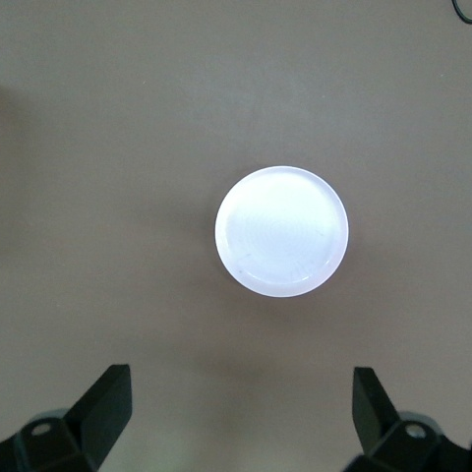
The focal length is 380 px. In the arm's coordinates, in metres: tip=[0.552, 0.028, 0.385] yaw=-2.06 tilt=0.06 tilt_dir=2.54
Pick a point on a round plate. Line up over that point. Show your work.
Round plate: at (282, 230)
Going straight down, the gripper lands at: (262, 232)
Error right in the image ~ 0.029 m
Error up in the image ~ 0.003 m
Image right, in the arm's axes = (cos(yaw), sin(yaw)) = (cos(-2.06), sin(-2.06)) = (-0.470, -0.883)
Image up, in the arm's axes = (-sin(yaw), cos(yaw)) = (0.883, -0.470)
Move = error right * image right + error up * image up = 0.029 * (-0.470, -0.883) + 0.003 * (0.883, -0.470) = (-0.011, -0.027) m
Target = tip + move = (0.552, 0.028) + (-0.011, -0.027) = (0.541, 0.001) m
Length of the move = sqrt((-0.011)**2 + (-0.027)**2) = 0.029 m
Lined up before moving (within 0.02 m)? 0.029 >= 0.02, so no
